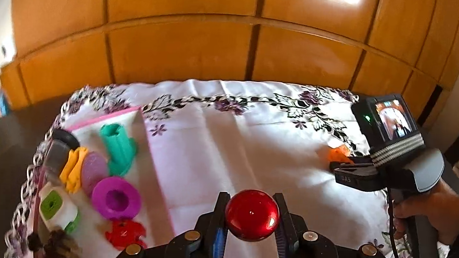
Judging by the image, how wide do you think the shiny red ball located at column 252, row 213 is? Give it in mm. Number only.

25

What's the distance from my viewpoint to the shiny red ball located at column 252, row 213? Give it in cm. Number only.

8.7

